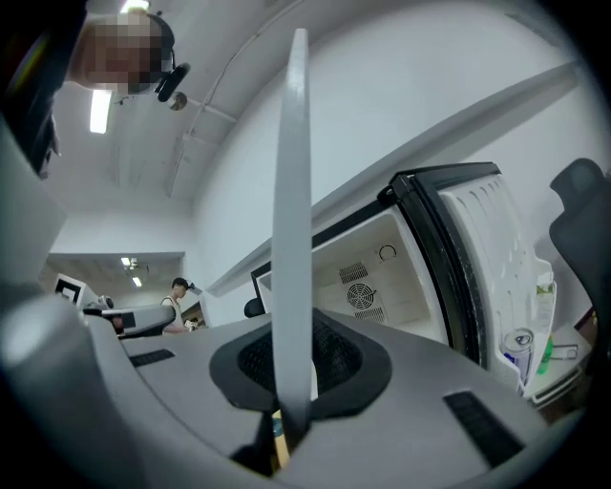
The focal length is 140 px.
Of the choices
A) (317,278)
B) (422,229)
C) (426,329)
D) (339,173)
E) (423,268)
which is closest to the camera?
(422,229)

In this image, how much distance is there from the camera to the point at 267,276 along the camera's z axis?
0.38 metres

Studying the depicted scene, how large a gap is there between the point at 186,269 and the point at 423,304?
2609 mm

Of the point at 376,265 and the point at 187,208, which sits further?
the point at 187,208

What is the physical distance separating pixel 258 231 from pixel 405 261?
920 millimetres

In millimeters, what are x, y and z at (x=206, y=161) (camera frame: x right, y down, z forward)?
(-1465, -1171, 1734)

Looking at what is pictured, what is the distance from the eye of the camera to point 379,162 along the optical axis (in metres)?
0.56

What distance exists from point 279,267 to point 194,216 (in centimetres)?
278.8

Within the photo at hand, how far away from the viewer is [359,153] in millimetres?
593

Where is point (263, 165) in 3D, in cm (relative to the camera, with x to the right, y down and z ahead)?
(-32.6, -57.5, 100.8)

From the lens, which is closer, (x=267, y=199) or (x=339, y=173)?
(x=339, y=173)

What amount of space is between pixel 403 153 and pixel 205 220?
7.054 ft

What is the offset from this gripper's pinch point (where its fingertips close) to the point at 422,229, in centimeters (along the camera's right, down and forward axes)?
(14.2, -6.6, 3.3)

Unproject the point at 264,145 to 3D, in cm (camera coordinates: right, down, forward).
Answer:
(-32.5, -76.2, 101.0)

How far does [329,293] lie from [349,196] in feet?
1.70

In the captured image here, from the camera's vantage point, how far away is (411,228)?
17.2cm

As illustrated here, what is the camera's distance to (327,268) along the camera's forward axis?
0.49 meters

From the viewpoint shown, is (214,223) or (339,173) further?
(214,223)

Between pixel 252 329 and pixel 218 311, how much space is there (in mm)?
2287

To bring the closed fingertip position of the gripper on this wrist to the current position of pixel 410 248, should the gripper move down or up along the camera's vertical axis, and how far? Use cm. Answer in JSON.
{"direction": "up", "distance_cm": 4.2}

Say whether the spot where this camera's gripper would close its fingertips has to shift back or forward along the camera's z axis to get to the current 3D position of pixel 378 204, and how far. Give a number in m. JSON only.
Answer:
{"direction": "forward", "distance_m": 0.095}

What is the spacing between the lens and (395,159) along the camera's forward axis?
1.806 feet

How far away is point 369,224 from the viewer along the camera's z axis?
0.22 metres

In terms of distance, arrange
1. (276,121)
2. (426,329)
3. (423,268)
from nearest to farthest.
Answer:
(423,268)
(426,329)
(276,121)

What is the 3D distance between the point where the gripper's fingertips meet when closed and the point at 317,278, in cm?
41.7

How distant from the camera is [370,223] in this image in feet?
0.70

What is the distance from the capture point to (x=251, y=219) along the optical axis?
1.07 meters
